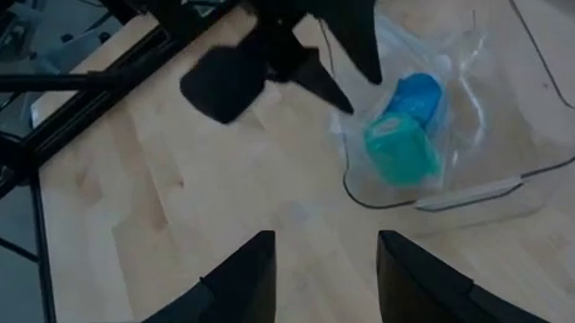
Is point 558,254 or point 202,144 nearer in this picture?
point 558,254

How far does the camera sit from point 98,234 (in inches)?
22.49

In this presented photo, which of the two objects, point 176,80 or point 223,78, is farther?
point 176,80

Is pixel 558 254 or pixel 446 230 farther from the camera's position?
pixel 446 230

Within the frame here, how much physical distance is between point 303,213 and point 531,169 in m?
0.223

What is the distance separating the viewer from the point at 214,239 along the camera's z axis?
1.577 ft

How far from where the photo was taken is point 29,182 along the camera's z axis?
705 mm

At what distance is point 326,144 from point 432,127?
0.127 meters

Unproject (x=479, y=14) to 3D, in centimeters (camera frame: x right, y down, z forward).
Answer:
(21.8, -16.7, 47.0)

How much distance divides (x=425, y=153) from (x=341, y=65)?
19.0 cm

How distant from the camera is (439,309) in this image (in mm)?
65

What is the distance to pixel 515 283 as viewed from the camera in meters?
0.332

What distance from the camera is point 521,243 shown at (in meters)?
0.344

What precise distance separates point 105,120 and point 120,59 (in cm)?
11.3

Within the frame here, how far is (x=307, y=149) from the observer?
0.483 metres

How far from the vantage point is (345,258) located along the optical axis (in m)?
0.403

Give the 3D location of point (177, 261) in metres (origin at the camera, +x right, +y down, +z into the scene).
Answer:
(-0.135, 0.122, 0.490)

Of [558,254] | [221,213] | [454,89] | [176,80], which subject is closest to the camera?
[558,254]

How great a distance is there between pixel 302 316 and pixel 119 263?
273 mm

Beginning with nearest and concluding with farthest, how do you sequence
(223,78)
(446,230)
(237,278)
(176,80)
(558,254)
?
(237,278)
(223,78)
(558,254)
(446,230)
(176,80)

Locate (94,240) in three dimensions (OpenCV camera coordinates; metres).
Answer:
(-0.274, 0.113, 0.567)

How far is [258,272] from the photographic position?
0.078 m

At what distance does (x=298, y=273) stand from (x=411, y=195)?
0.455ft
